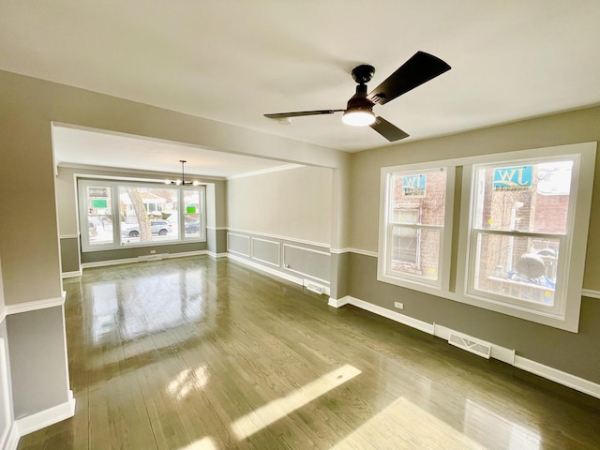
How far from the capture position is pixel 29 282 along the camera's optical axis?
1.75 m

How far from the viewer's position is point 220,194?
7668 mm

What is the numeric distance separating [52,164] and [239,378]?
2.33m

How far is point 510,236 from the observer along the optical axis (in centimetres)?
262

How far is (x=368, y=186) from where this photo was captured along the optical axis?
383 centimetres

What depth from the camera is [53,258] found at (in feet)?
5.96

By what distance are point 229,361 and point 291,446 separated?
1149 millimetres

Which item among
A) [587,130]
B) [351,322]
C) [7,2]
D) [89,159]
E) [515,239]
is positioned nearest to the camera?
[7,2]

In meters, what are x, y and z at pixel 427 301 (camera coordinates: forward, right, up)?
(3.19, 1.66, -0.99)

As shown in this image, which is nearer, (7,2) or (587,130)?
(7,2)

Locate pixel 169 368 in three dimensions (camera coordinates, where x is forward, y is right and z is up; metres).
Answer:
(2.48, -1.32, -1.45)

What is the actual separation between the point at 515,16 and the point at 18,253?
3.21m

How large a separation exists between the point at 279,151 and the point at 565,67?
8.15 ft

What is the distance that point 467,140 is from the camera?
2812mm

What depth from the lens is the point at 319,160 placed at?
359cm

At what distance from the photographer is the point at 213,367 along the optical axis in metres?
2.52

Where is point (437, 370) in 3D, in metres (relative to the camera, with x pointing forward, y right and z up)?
(2.48, 1.39, -1.47)

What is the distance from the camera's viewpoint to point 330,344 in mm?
2955

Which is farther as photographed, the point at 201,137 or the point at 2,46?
the point at 201,137

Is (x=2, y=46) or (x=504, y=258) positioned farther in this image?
(x=504, y=258)

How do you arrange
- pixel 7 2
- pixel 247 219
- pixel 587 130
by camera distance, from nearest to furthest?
pixel 7 2
pixel 587 130
pixel 247 219

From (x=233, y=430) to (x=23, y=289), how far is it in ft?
5.94

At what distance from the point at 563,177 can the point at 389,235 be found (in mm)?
1865
